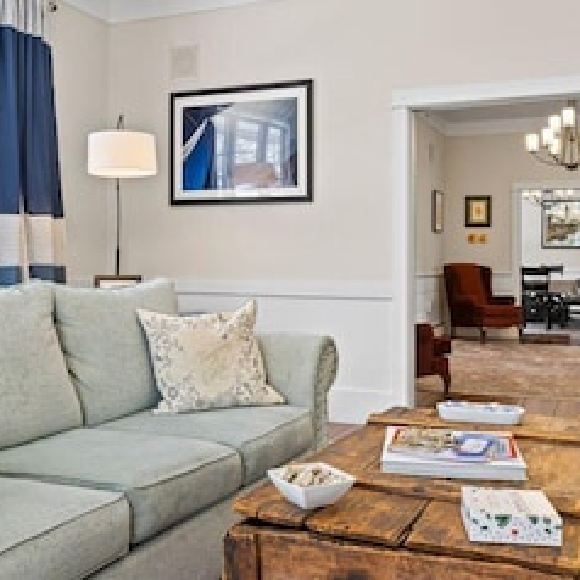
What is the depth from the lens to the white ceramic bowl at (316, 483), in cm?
137.2
